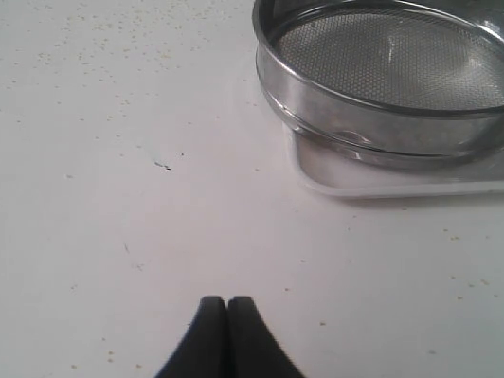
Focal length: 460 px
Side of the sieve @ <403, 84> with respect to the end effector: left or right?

right

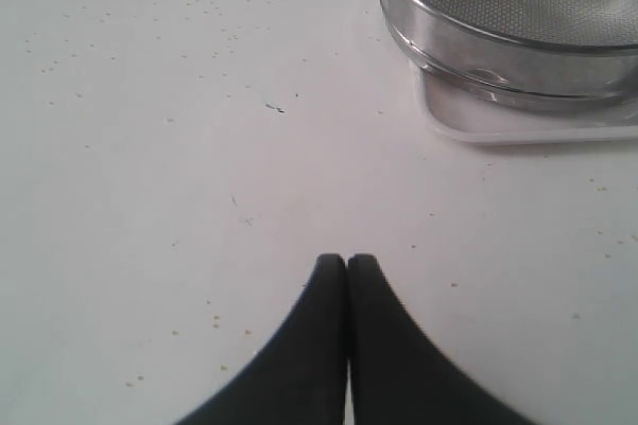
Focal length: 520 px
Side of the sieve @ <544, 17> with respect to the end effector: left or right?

right

